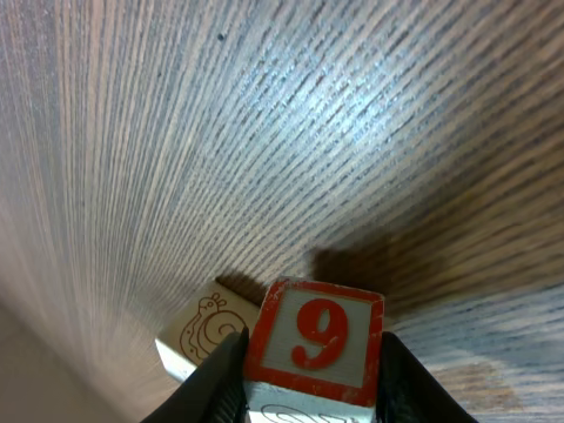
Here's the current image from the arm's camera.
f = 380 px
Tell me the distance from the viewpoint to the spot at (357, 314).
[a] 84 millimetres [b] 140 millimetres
[a] 84 millimetres
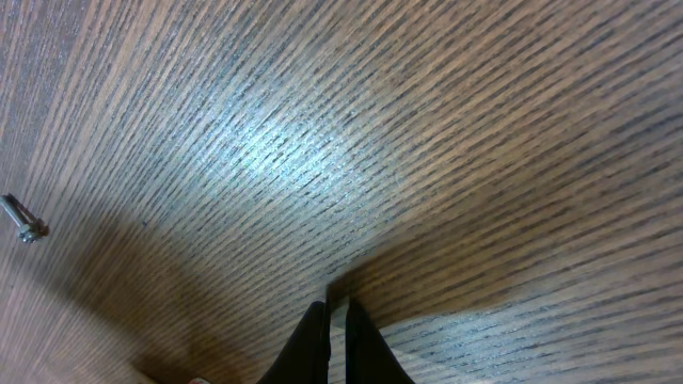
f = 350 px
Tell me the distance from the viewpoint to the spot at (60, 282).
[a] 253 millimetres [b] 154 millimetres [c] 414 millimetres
[b] 154 millimetres
